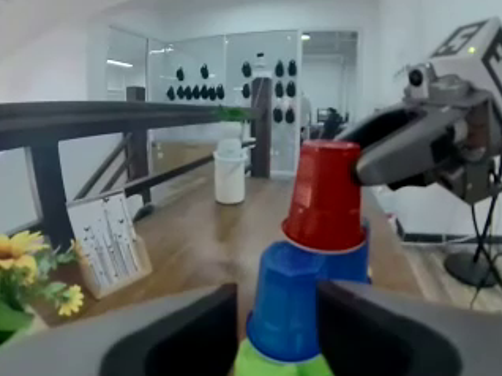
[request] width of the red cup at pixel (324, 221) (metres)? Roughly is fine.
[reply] About 0.05 metres.
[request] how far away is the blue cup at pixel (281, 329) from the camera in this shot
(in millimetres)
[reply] About 152 millimetres.
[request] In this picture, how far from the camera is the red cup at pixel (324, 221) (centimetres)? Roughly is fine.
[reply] About 17 centimetres.
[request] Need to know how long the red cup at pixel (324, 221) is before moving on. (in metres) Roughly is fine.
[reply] About 0.08 metres.
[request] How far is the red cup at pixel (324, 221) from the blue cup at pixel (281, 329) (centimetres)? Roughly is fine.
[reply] About 8 centimetres.
